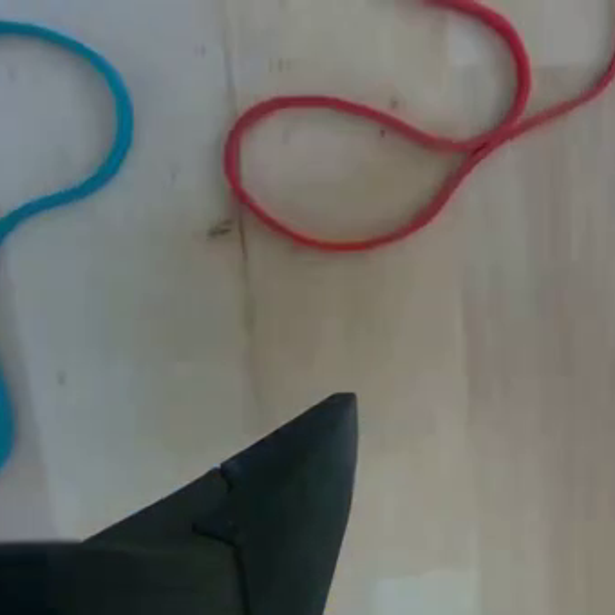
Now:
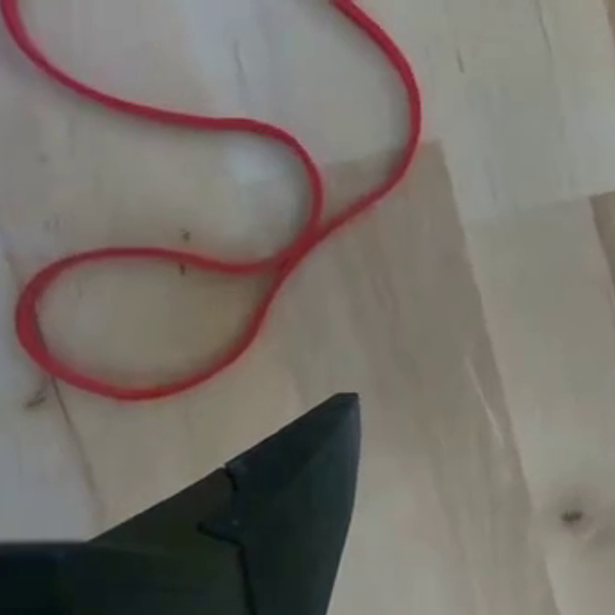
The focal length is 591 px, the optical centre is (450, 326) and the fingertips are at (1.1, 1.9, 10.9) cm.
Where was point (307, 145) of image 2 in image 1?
[522, 41]
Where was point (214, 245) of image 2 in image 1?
[418, 117]
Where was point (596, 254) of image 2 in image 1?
out of view
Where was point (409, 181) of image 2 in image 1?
[605, 98]
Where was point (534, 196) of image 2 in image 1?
out of view
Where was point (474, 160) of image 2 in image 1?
out of view
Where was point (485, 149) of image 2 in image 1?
out of view
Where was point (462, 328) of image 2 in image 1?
out of view
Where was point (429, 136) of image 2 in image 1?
out of view
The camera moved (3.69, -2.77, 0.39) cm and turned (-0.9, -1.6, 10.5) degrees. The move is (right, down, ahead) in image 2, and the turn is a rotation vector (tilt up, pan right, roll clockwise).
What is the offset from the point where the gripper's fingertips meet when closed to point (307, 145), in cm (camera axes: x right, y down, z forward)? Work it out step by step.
Match in image 1: (522, 41)
Lens distortion: small
With the camera's turn undone = (522, 41) rotated by (0.9, 1.6, -10.5) degrees = (485, 19)
Shift in x = 485 − 307 = 178 px
Pixels from centre = 485 − 450 = 35 px
Depth = (focal length × move right − pixels from centre × move ahead) ÷ shift = (591 × 3.69 − 35 × 0.39) ÷ 178 = (2180.79 − 13.65) ÷ 178 = 2167.14 ÷ 178 = 12.2 cm
Right of the camera = (x − centre x) × depth ÷ focal length = (307 − 450) × 12.2 ÷ 591 = -3.0 cm
Down from the camera = (y − centre y) × depth ÷ focal length = (145 − 326) × 12.2 ÷ 591 = -3.7 cm
From the fingertips = (right, down, depth) − fingertips = (-3.0, -3.7, 12.2) − (1.1, 1.9, 10.9) = (-4.1, -5.6, 1.3) cm
If I closed now, would that point be between the fingertips? no
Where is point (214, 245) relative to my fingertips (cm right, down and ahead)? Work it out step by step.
Match in image 1: (418, 117)
Lens distortion: small
With the camera's turn undone = (418, 117) rotated by (0.9, 1.6, -10.5) degrees = (396, 115)
Shift in x = 396 − 214 = 182 px
Pixels from centre = 396 − 450 = -54 px
Depth = (focal length × move right − pixels from centre × move ahead) ÷ shift = (591 × 3.69 − (-54) × 0.39) ÷ 182 = (2180.79 − (-21.06)) ÷ 182 = 2201.85 ÷ 182 = 12.1 cm
Right of the camera = (x − centre x) × depth ÷ focal length = (214 − 450) × 12.1 ÷ 591 = -4.8 cm
Down from the camera = (y − centre y) × depth ÷ focal length = (245 − 326) × 12.1 ÷ 591 = -1.7 cm
From the fingertips = (right, down, depth) − fingertips = (-4.8, -1.7, 12.1) − (1.1, 1.9, 10.9) = (-5.9, -3.6, 1.2) cm
If I closed now, would that point be between the fingertips? no
